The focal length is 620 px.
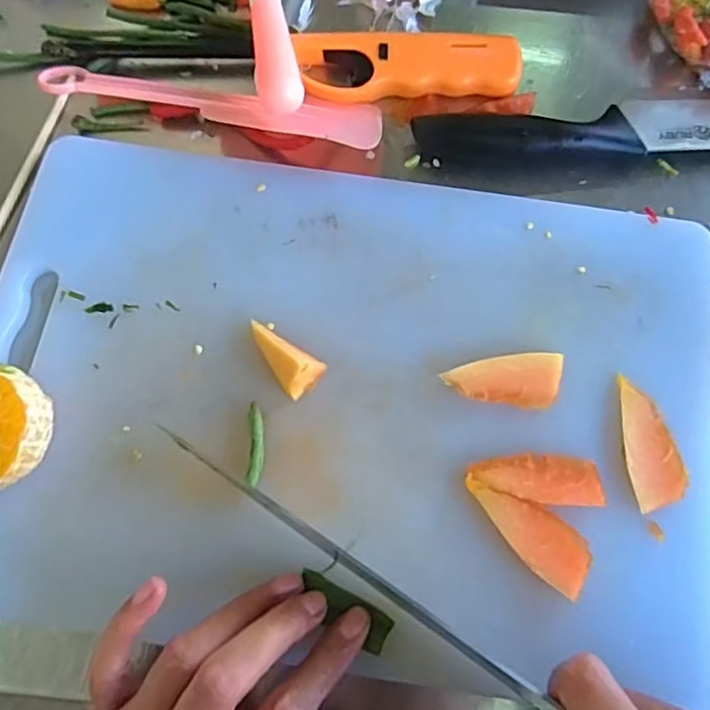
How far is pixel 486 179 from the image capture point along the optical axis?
326 mm

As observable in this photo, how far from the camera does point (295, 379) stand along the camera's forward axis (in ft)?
0.945

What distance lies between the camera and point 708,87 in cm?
32.4

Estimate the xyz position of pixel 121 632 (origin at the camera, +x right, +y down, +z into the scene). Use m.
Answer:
(-0.087, 0.103, 0.253)

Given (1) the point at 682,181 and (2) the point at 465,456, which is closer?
(2) the point at 465,456

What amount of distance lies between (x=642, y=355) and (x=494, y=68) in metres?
0.173

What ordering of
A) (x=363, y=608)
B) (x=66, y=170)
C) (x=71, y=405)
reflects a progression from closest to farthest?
(x=363, y=608) < (x=71, y=405) < (x=66, y=170)

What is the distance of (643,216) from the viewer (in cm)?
30.4

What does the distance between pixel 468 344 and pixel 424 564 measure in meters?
0.101

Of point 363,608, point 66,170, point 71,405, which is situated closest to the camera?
point 363,608

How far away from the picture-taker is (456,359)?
0.960ft

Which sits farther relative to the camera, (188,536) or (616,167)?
(616,167)

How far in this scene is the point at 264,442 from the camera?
28.9cm

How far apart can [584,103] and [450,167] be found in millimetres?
85

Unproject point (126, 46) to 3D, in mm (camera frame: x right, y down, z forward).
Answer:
(-133, -182, 358)

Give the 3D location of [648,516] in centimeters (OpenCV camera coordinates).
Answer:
(13.0, 7.0, 27.0)

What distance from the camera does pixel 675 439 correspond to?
278 millimetres

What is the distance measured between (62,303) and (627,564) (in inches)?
11.40

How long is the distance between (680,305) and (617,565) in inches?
4.95

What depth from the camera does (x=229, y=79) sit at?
353 millimetres

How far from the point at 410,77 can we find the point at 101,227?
0.596ft

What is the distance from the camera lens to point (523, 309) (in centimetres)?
29.6
